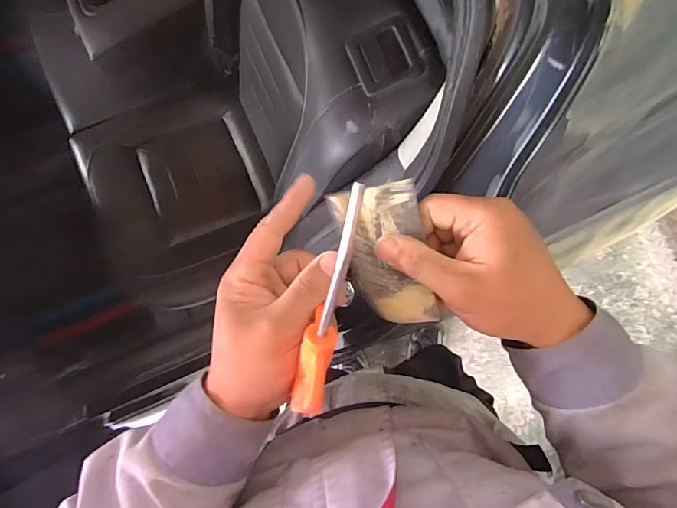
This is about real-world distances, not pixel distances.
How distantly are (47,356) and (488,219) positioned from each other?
51.50 inches

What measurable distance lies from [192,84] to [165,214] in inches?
12.39

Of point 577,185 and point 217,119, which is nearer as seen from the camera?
point 577,185

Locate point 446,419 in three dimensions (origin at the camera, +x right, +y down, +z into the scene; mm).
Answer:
(90, 137, 359)

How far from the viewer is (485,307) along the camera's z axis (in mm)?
264

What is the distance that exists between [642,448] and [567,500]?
0.305ft

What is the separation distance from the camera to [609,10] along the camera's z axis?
30.6cm

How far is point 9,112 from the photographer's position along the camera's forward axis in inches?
47.41

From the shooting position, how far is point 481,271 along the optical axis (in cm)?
25.8

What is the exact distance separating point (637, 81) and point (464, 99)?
5.85 inches

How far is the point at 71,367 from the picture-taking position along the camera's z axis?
121.9 cm

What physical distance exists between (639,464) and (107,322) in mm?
1368

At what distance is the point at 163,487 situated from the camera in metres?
0.276

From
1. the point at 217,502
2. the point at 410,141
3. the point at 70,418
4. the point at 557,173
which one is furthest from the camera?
the point at 70,418

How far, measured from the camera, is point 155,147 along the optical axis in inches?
41.06

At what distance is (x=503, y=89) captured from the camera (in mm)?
396

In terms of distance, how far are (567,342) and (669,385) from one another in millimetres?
82

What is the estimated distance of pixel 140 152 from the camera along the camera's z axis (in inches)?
40.99

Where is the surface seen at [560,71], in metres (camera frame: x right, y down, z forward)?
(0.182, -0.150, 0.356)

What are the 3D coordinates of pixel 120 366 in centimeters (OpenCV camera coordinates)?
(-65.1, 33.8, 129.7)

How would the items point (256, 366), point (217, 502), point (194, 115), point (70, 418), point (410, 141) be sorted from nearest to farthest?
point (256, 366)
point (217, 502)
point (410, 141)
point (194, 115)
point (70, 418)

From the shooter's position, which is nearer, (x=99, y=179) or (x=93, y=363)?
(x=99, y=179)

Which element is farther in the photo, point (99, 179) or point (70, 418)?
point (70, 418)
